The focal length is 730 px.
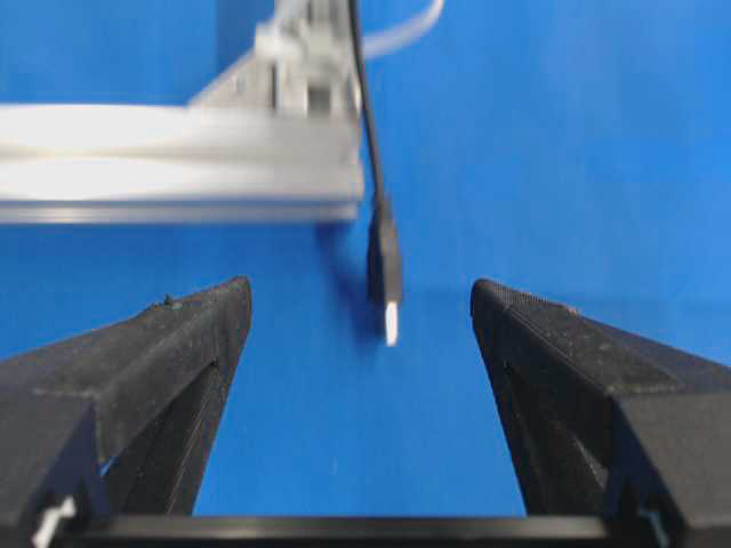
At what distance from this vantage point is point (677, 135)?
297 millimetres

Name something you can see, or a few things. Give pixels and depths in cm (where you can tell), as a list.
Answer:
- wire (384,267)
- blue table (572,138): 28.9 cm

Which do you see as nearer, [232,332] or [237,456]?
[232,332]

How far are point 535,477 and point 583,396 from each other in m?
0.036

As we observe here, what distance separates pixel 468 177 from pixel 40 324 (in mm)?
163

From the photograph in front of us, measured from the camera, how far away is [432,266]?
0.267m

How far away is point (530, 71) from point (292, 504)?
191 mm

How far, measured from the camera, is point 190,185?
23.7 cm

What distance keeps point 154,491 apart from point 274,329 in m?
0.140

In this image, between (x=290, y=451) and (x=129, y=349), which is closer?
(x=129, y=349)

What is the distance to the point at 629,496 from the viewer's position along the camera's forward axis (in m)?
0.077

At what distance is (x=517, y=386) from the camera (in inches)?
5.13

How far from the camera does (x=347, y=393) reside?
0.250 m

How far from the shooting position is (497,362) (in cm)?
13.7

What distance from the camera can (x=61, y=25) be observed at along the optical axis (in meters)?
0.275

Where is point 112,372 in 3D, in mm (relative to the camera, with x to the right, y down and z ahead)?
(-29, 13, 88)

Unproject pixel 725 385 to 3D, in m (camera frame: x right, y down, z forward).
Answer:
(0.044, 0.014, 0.085)
